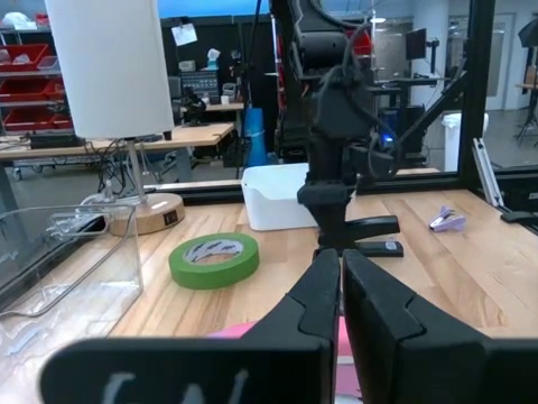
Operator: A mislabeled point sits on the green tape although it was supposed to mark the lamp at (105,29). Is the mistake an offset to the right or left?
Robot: right
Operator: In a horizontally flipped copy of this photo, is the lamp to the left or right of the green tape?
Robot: right
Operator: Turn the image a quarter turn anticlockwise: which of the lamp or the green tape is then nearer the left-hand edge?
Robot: the lamp
